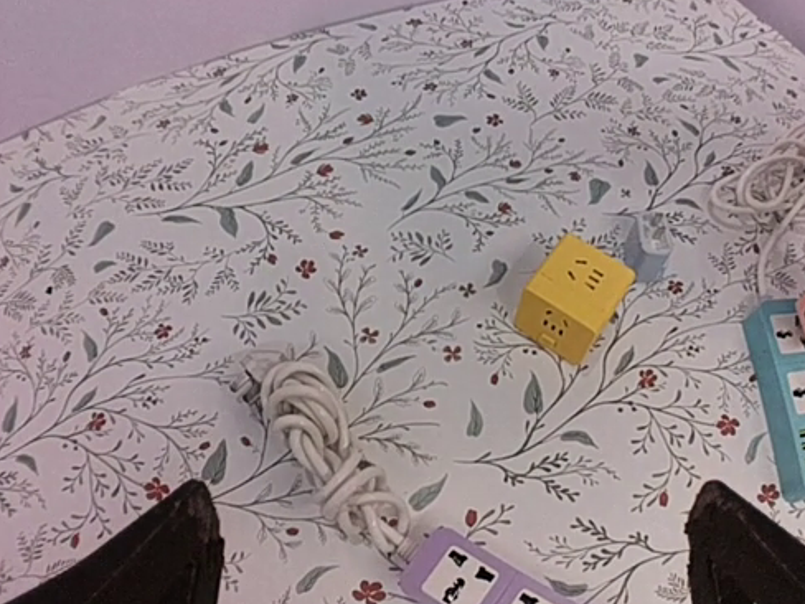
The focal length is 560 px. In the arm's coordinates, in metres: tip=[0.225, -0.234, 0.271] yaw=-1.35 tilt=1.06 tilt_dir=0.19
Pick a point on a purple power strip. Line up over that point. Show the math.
Purple power strip: at (454, 580)
Going straight down, the gripper lands at: (431, 569)
Offset right in the picture ≈ 0.014 m
Offset up in the picture ≈ -0.006 m
Picture right, in the arm's axes = (cos(yaw), sin(yaw)) = (cos(-1.35), sin(-1.35)) = (0.219, -0.976)
Picture up, in the arm's axes = (-sin(yaw), cos(yaw)) = (0.976, 0.219)
Move = offset right * picture right + offset up * picture up = 0.014 * (0.219, -0.976) + (-0.006) * (0.976, 0.219) = (-0.003, -0.015) m
New position = tip + move = (0.225, -0.234) + (-0.003, -0.015) = (0.222, -0.249) m
Distance to move = sqrt((-0.003)^2 + (-0.015)^2) = 0.015 m
Lined up to begin with (within 0.02 m)? 0.015 < 0.02, so yes
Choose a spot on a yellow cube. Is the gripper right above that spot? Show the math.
Yellow cube: at (573, 296)
Going straight down, the gripper lands at: (431, 569)
Offset right in the picture ≈ 0.090 m
Offset up in the picture ≈ 0.171 m
Picture right, in the arm's axes = (cos(yaw), sin(yaw)) = (cos(-1.35), sin(-1.35)) = (0.219, -0.976)
Picture up, in the arm's axes = (-sin(yaw), cos(yaw)) = (0.976, 0.219)
Move = offset right * picture right + offset up * picture up = 0.090 * (0.219, -0.976) + 0.171 * (0.976, 0.219) = (0.187, -0.050) m
New position = tip + move = (0.225, -0.234) + (0.187, -0.050) = (0.412, -0.284) m
Distance to move = sqrt(0.187^2 + (-0.050)^2) = 0.194 m
Lined up (within 0.02 m)? 0.194 >= 0.02, so no
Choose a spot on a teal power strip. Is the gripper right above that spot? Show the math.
Teal power strip: at (804, 419)
Going straight down, the gripper lands at: (431, 569)
Offset right in the picture ≈ 0.268 m
Offset up in the picture ≈ 0.080 m
Picture right, in the arm's axes = (cos(yaw), sin(yaw)) = (cos(-1.35), sin(-1.35)) = (0.219, -0.976)
Picture up, in the arm's axes = (-sin(yaw), cos(yaw)) = (0.976, 0.219)
Move = offset right * picture right + offset up * picture up = 0.268 * (0.219, -0.976) + 0.080 * (0.976, 0.219) = (0.137, -0.244) m
New position = tip + move = (0.225, -0.234) + (0.137, -0.244) = (0.362, -0.478) m
Distance to move = sqrt(0.137^2 + (-0.244)^2) = 0.280 m
Lined up (within 0.02 m)? 0.280 >= 0.02, so no
